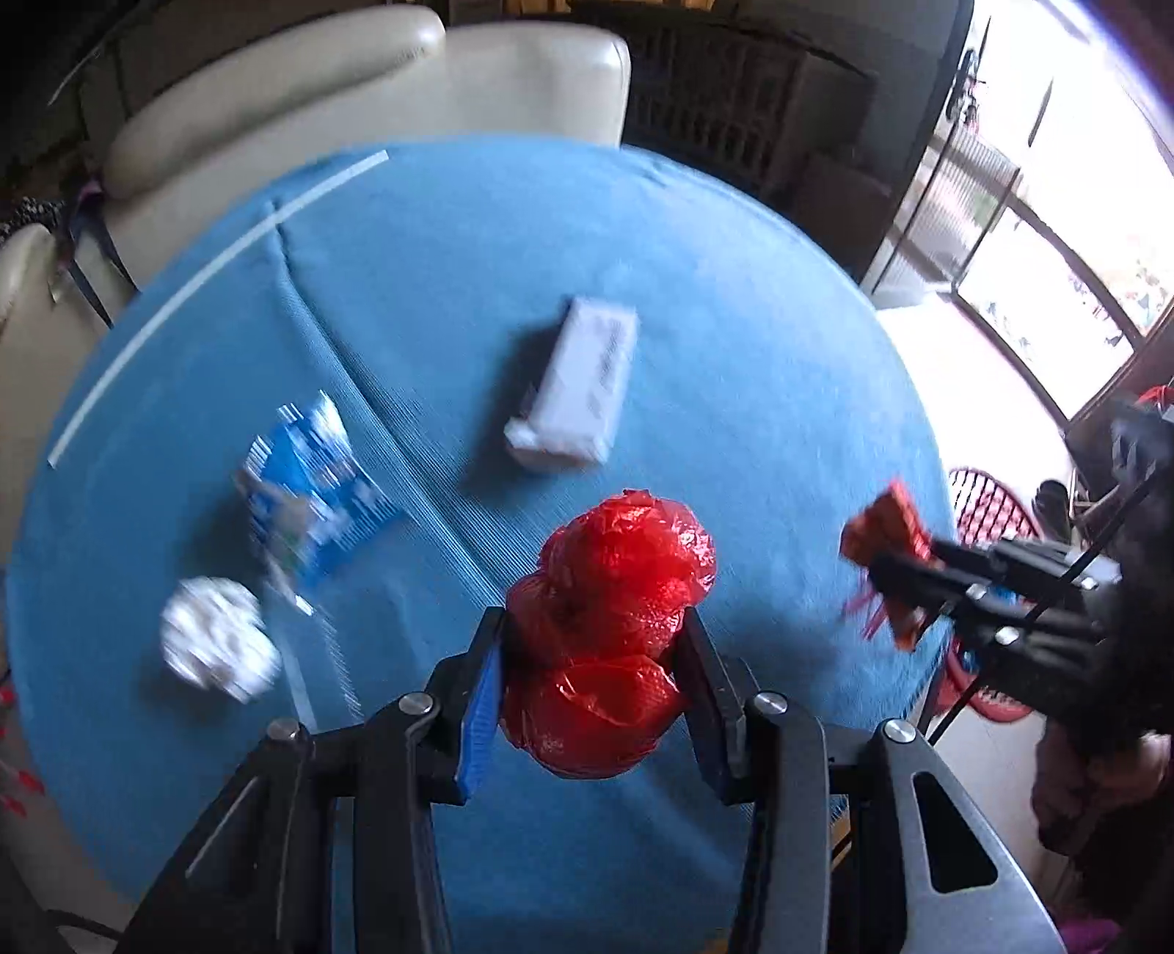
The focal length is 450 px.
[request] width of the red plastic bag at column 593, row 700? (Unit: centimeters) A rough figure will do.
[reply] 4 centimeters
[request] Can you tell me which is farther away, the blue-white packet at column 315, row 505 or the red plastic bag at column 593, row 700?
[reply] the blue-white packet
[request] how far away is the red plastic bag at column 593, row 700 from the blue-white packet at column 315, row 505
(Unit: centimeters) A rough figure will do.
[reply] 15 centimeters
